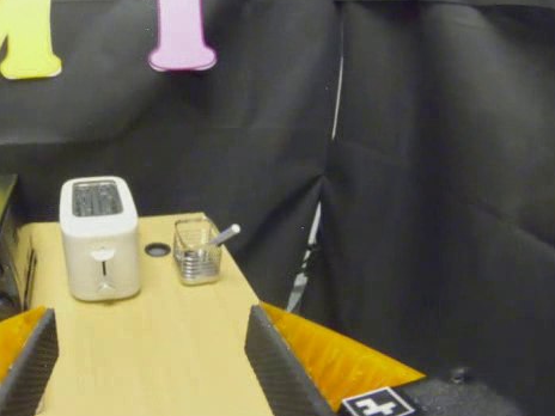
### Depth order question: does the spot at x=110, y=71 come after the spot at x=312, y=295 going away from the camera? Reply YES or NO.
NO

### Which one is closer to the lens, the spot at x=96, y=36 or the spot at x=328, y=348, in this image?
spot at x=328, y=348

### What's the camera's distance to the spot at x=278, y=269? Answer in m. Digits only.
1.307

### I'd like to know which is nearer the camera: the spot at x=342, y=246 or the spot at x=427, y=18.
spot at x=427, y=18

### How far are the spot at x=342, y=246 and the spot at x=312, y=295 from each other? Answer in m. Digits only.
0.287

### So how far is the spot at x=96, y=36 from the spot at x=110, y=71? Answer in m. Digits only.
0.104

